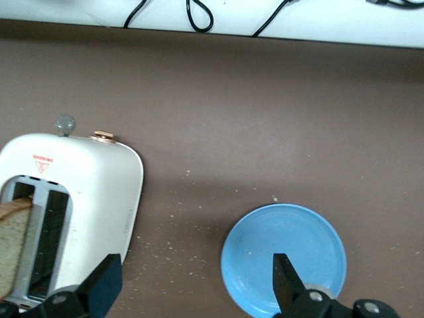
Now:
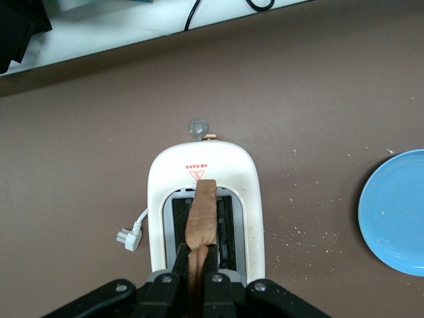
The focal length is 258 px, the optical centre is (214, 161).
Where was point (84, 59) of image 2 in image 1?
[20, 23]
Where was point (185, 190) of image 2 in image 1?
[29, 177]
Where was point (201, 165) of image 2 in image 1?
[47, 159]
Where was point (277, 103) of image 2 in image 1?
[186, 122]
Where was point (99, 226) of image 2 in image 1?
out of view
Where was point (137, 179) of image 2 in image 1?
hidden
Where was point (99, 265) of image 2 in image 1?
out of view
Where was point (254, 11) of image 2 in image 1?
[193, 30]
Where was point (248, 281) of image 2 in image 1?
[58, 278]
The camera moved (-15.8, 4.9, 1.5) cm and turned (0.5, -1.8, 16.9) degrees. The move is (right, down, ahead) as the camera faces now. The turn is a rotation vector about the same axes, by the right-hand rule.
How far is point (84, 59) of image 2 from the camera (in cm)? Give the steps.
Same point in image 1: (20, 23)
Lens distortion: small
Corrected for the turn = (20, 23) rotated by (-0.5, 1.8, -16.9) degrees = (3, 89)
Shift in x = 3 - 84 = -81 px
Pixels from centre = 3 - 214 = -211 px
Depth = (focal length × move right - pixels from centre × move ahead) / shift = (258 × (-15.8) - (-211) × 1.5) / (-81) = (-4076.4 - (-316.5)) / (-81) = -3759.9 / (-81) = 46.4 cm
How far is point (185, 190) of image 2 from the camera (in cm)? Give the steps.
Same point in image 1: (29, 177)
Lens distortion: small
Corrected for the turn = (29, 177) rotated by (-0.5, 1.8, -16.9) degrees = (53, 230)
Shift in x = 53 - 185 = -132 px
Pixels from centre = 53 - 214 = -161 px
Depth = (focal length × move right - pixels from centre × move ahead) / shift = (258 × (-15.8) - (-161) × 1.5) / (-132) = (-4076.4 - (-241.5)) / (-132) = -3834.9 / (-132) = 29.1 cm
